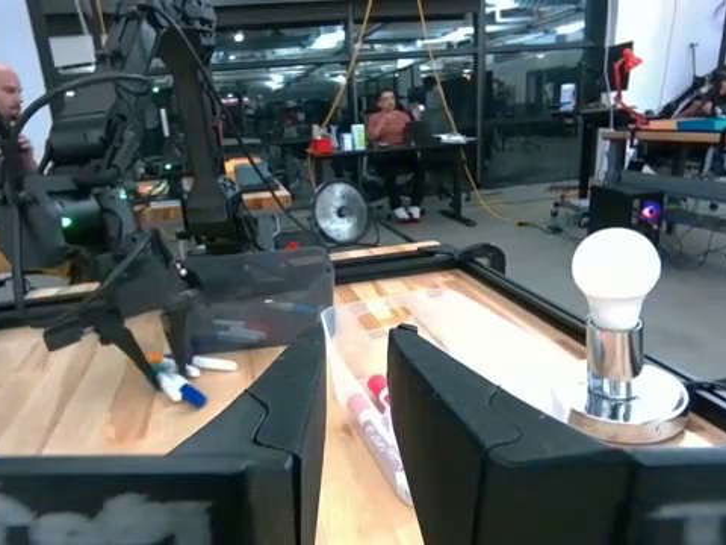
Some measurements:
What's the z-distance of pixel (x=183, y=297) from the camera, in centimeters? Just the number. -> 48.7
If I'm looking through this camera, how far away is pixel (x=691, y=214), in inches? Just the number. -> 128.5
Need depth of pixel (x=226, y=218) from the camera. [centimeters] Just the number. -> 66.4
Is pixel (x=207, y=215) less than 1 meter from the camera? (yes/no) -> Yes.
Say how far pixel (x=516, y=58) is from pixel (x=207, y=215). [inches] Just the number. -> 171.0
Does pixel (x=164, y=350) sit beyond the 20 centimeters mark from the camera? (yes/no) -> Yes.
